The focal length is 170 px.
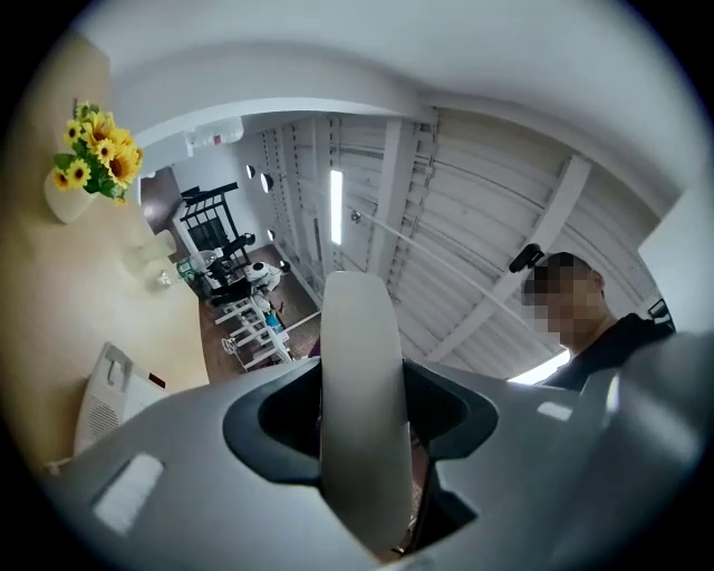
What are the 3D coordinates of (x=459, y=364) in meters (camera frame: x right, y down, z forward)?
(1.668, 1.385, 2.397)

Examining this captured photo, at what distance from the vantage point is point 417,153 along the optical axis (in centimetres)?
164.0

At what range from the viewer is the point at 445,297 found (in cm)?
222.8

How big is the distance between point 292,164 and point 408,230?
3.897 meters

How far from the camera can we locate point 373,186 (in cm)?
241.0

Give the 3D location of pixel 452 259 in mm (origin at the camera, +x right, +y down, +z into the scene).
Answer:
(1170, -274, 1940)

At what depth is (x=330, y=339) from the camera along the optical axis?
95 millimetres

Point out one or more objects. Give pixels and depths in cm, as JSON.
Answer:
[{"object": "handset", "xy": [359, 392], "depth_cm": 7.9}]

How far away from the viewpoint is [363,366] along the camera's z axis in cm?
8.7

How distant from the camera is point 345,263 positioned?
13.717 feet

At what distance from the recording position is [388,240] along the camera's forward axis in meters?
2.382

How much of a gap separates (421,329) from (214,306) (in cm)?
372.3

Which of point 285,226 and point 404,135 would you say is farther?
point 285,226

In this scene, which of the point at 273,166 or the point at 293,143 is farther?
the point at 273,166

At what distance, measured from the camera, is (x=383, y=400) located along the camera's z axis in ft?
0.253

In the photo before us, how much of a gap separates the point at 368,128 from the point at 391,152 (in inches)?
34.29

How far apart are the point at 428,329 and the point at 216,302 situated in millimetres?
3734
